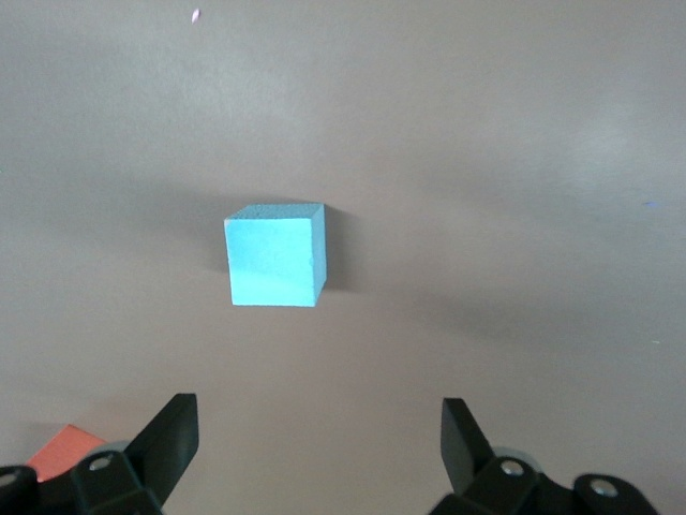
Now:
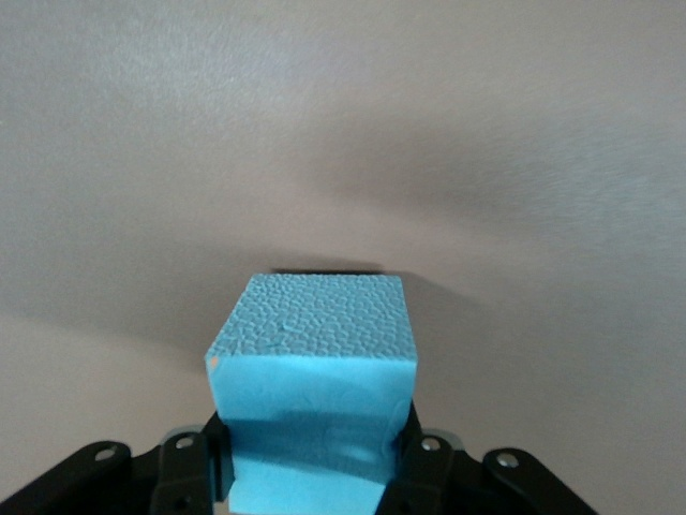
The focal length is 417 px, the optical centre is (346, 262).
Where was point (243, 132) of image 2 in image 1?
[264, 128]
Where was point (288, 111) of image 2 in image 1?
[287, 115]
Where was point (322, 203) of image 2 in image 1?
[306, 164]
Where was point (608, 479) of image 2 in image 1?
[486, 331]
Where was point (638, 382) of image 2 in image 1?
[493, 265]
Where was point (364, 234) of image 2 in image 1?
[330, 181]
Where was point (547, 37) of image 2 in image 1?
[415, 73]
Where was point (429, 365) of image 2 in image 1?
[371, 258]
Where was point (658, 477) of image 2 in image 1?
[515, 328]
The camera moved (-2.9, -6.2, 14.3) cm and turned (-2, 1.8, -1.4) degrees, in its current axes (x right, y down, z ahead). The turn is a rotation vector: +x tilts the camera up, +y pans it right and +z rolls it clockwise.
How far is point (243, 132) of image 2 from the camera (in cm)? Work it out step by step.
In image 1: (264, 128)
Lens distortion: small
Without the rotation = (264, 128) rotated by (2, -1.8, 1.4) degrees = (253, 109)
Shift in y = 109 - 132 = -23 px
Pixels from centre = 109 - 262 = -153 px
Depth = (focal length * move down - pixels from centre * move ahead) / shift = (417 * (-6.2) - (-153) * 14.3) / (-23) = (-2585.4 - (-2187.9)) / (-23) = -397.5 / (-23) = 17.3 cm
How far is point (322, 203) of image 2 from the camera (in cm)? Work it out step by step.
In image 1: (306, 164)
Lens distortion: small
Without the rotation = (306, 164) rotated by (2, -1.8, 1.4) degrees = (295, 147)
Shift in y = 147 - 203 = -56 px
Pixels from centre = 147 - 262 = -115 px
Depth = (focal length * move down - pixels from centre * move ahead) / shift = (417 * (-6.2) - (-115) * 14.3) / (-56) = (-2585.4 - (-1644.5)) / (-56) = -940.9 / (-56) = 16.8 cm
